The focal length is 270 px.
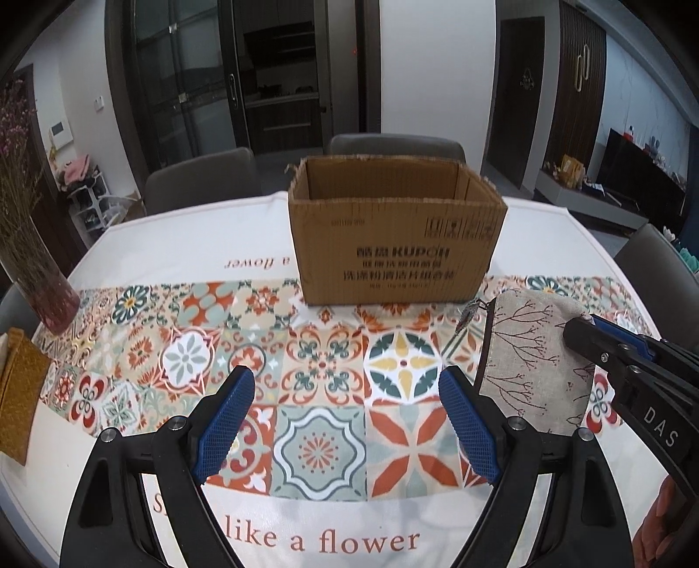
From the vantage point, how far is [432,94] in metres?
0.992

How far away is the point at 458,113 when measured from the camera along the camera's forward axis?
104.9 cm

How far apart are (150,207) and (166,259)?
323 mm

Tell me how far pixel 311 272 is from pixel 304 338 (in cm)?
8.0

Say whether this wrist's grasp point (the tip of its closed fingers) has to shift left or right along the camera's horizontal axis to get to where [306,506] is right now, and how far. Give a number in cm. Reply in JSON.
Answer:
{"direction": "left", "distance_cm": 3.6}

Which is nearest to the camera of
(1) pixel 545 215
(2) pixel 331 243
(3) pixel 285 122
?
(2) pixel 331 243

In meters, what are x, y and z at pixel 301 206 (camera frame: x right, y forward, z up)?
(-0.042, 0.242, 0.085)

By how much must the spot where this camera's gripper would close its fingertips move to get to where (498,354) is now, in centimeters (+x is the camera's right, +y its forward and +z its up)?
(9.3, 1.2, 0.0)

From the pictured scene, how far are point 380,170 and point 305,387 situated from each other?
11.80 inches

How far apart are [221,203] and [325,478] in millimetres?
631

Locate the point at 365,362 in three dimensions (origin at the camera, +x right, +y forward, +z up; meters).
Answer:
(0.021, 0.294, -0.073)

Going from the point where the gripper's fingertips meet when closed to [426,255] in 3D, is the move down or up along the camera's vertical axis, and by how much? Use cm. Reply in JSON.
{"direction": "up", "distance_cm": 8.0}

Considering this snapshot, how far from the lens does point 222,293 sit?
1.234 ft

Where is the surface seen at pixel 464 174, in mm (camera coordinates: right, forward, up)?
(168, 328, 174)

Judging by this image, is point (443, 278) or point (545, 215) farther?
point (545, 215)

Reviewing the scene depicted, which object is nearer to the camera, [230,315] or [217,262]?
[230,315]

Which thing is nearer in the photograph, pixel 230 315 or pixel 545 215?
pixel 230 315

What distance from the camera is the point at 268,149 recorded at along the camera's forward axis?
2.921 m

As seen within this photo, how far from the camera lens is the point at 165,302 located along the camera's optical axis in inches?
14.49

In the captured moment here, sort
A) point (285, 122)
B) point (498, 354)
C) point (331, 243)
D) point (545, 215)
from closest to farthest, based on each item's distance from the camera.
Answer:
point (498, 354)
point (331, 243)
point (545, 215)
point (285, 122)

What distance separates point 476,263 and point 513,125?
3194 mm

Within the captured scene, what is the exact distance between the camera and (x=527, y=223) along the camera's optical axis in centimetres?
49.8

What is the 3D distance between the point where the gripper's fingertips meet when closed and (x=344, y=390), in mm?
154

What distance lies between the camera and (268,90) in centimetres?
256.7

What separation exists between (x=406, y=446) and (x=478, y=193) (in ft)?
1.015

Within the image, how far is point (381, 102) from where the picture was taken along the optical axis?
1.051 meters

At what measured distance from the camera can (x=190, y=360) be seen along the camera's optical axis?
0.976 ft
